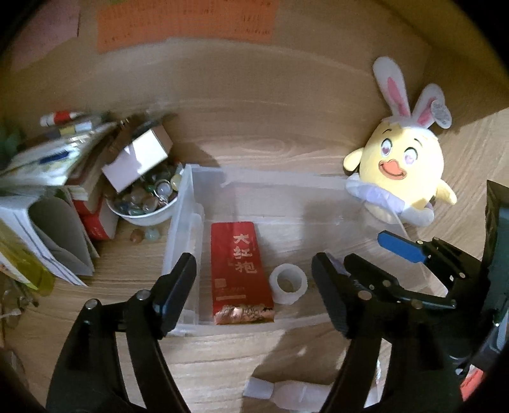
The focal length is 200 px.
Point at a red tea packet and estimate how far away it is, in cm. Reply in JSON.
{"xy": [241, 290], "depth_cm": 16.9}
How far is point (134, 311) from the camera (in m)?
0.060
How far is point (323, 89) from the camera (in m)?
0.233
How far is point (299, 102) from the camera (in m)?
0.244
